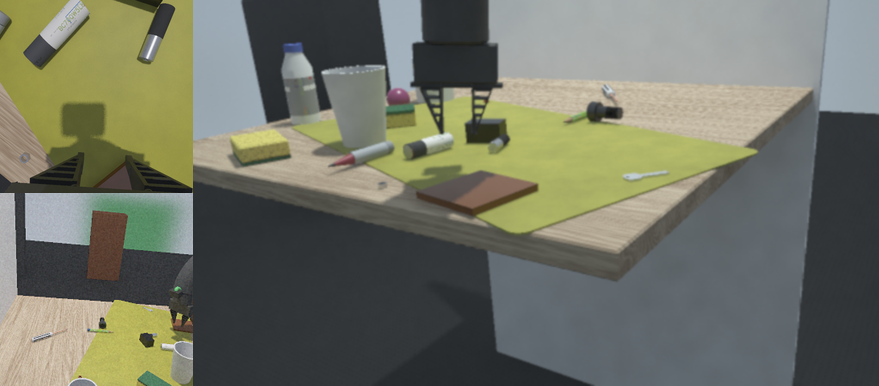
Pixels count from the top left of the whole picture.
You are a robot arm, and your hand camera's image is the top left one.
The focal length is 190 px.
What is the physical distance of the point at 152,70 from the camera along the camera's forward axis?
0.594 ft

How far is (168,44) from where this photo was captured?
0.580 feet

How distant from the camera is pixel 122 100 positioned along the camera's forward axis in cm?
18.7

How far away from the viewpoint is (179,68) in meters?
0.18

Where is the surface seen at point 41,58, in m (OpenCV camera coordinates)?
(-0.051, -0.035, 0.171)

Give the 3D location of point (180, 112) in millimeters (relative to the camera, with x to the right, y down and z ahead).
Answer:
(82, 16, 184)

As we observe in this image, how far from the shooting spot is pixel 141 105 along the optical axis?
186 millimetres

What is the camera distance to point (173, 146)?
188mm

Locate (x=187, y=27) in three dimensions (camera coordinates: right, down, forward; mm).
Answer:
(85, -64, 174)

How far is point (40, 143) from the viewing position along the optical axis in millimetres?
201

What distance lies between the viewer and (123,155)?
0.635ft

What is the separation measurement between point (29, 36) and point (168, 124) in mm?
166

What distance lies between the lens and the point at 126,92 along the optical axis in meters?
0.18

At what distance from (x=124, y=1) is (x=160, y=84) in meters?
0.09

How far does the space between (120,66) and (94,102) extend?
0.04m

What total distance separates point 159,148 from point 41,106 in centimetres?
12.8
